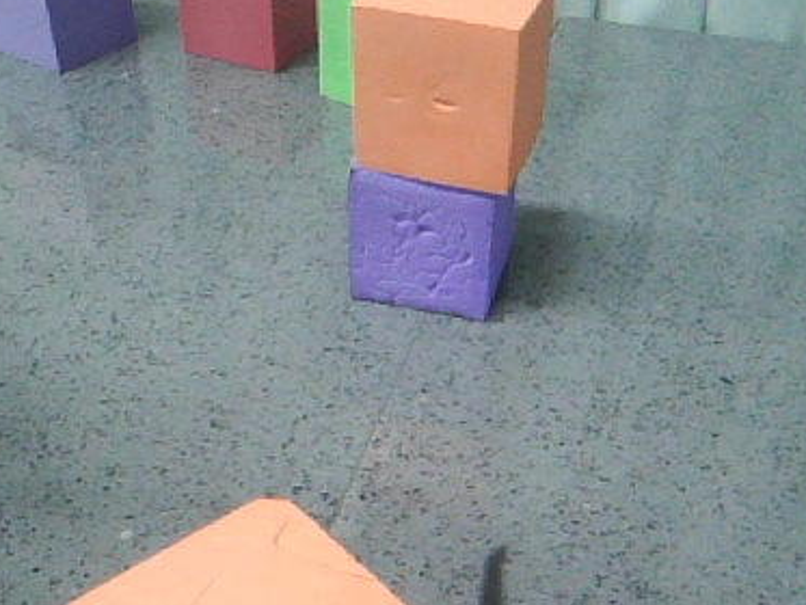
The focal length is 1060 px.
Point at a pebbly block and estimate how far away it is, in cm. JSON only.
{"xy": [428, 243], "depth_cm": 42.0}
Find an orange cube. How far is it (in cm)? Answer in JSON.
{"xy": [452, 33], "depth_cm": 36.4}
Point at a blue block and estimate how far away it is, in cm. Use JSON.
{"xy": [57, 11], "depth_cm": 58.3}
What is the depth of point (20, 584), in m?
0.33
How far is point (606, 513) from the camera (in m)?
0.36
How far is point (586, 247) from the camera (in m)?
0.48
